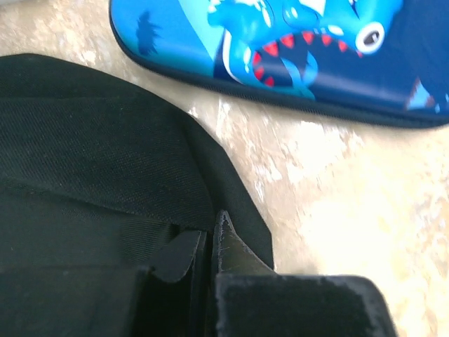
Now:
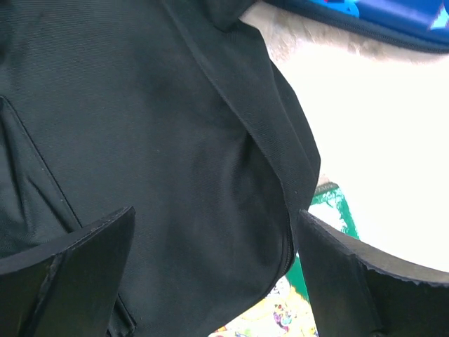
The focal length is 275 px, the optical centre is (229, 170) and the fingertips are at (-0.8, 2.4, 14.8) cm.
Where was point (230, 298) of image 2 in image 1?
out of view
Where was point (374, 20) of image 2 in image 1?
[335, 101]
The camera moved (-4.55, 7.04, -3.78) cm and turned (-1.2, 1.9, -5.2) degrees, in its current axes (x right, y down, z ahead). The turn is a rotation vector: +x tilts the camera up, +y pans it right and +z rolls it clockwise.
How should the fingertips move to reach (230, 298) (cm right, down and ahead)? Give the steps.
Same point in image 1: out of view, so can't triangulate
Depth ~ 20.0 cm
Right of the camera = (x - centre x) * depth / focal length = (230 - 229) * 20.0 / 275 = 0.1 cm
Down from the camera = (y - centre y) * depth / focal length = (298 - 170) * 20.0 / 275 = 9.3 cm
From the fingertips = (right, down, depth) - fingertips = (0.1, 9.3, 20.0) - (-0.8, 2.4, 14.8) = (0.9, 6.9, 5.2) cm
Between the fingers? no
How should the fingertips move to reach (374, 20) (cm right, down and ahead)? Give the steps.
Same point in image 1: (335, 101)
Lens distortion: small
With the camera's turn undone = (335, 101) rotated by (1.2, -1.9, 5.2) degrees = (331, 105)
Shift in y = 105 - 20 = 85 px
Pixels from centre = 105 - 170 = -65 px
Depth = (focal length * move down - pixels from centre * move ahead) / shift = (275 * 7.04 - (-65) * (-3.78)) / 85 = (1936 - 245.7) / 85 = 1690.3 / 85 = 19.9 cm
Right of the camera ~ 10.7 cm
Down from the camera ~ -11.1 cm
From the fingertips = (right, down, depth) - fingertips = (10.7, -11.1, 19.9) - (-0.8, 2.4, 14.8) = (11.5, -13.5, 5.1) cm
Between the fingers? no
